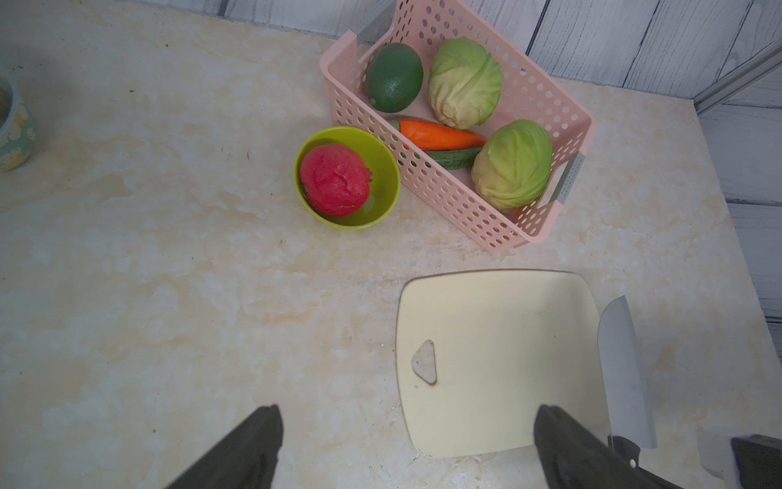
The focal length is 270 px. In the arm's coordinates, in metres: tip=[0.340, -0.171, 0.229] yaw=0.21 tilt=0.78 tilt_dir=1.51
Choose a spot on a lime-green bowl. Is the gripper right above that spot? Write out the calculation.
Lime-green bowl: pixel (383, 169)
Spot straight below the gripper: (349, 363)
Offset right in the image ≈ 0.026 m
Offset up in the image ≈ 0.200 m
Image right, in the arm's axes = (cos(yaw), sin(yaw)) = (cos(0.21), sin(0.21)) = (0.978, 0.208)
Image up, in the arm's axes = (-sin(yaw), cos(yaw)) = (-0.208, 0.978)
Move = offset right · image right + offset up · image up = 0.026 · (0.978, 0.208) + 0.200 · (-0.208, 0.978) = (-0.016, 0.201) m
Target = tip + move = (0.340, -0.171) + (-0.016, 0.201) = (0.324, 0.030) m
Length of the move = √((-0.016)² + 0.201²) = 0.202 m
Lined up (within 0.02 m)? 0.202 ≥ 0.02, so no
